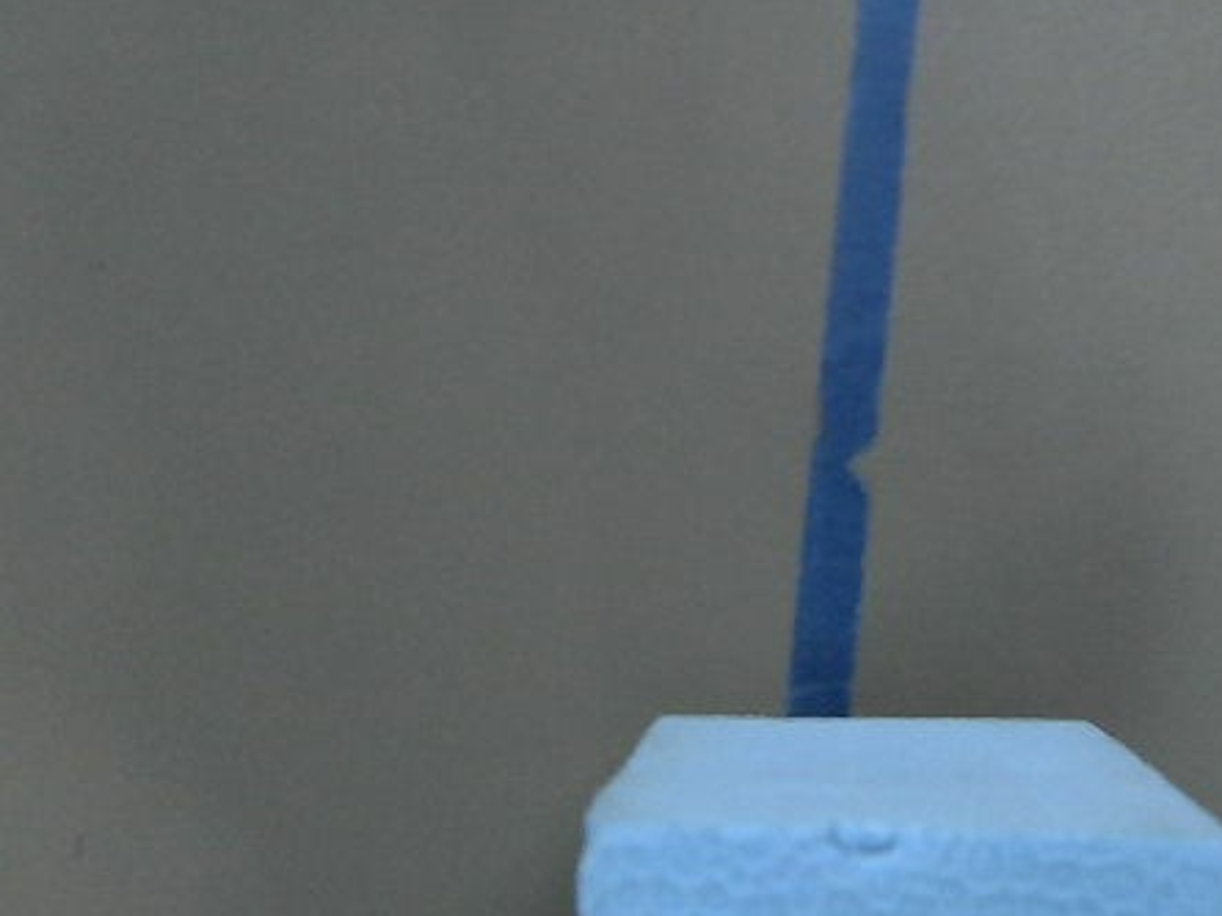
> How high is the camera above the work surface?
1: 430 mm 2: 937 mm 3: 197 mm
3
